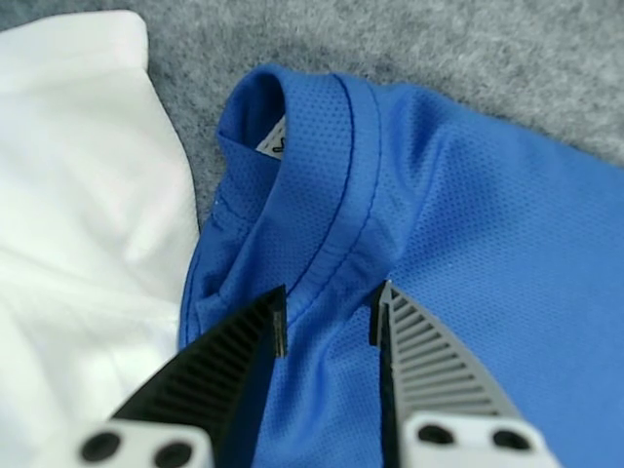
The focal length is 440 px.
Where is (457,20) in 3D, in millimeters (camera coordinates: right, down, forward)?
(42, -57, 122)

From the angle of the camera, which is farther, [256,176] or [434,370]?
[256,176]

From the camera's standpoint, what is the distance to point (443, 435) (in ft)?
0.247

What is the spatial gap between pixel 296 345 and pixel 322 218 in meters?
0.040

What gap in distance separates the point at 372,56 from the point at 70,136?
87 millimetres

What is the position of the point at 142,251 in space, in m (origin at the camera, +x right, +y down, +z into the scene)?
(-0.048, 0.006, 0.130)

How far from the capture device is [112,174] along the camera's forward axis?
4.96 inches

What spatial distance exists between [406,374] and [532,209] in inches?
2.54

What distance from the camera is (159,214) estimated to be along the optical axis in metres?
0.130

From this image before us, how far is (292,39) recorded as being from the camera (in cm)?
12.2

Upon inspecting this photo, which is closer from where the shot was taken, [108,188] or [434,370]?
[434,370]

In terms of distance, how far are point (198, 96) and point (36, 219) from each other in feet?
0.185

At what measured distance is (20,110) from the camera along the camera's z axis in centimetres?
12.1

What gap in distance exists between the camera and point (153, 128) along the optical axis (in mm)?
127

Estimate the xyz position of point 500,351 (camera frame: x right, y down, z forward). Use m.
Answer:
(0.059, 0.037, 0.135)

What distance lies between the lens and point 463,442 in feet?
0.238

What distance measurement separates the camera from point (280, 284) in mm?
125

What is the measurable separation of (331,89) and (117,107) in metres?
0.060

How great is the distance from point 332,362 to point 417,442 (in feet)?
0.211

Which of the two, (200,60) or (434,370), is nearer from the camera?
(434,370)

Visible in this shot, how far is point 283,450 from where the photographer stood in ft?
0.463
